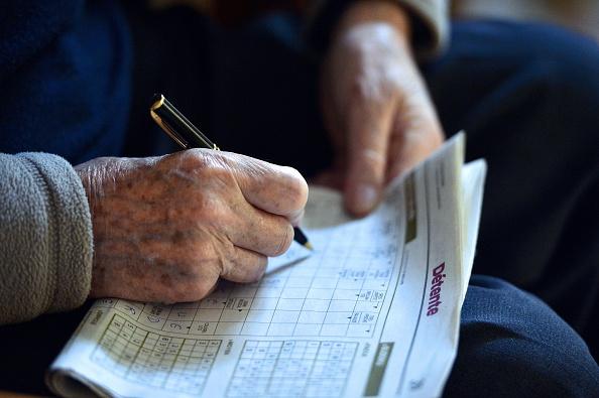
distance camera the pen clip @ <169, 130>
roughly 0.574 m

Tell me the width of the pen @ <193, 138> in the real world.
roughly 0.012 m

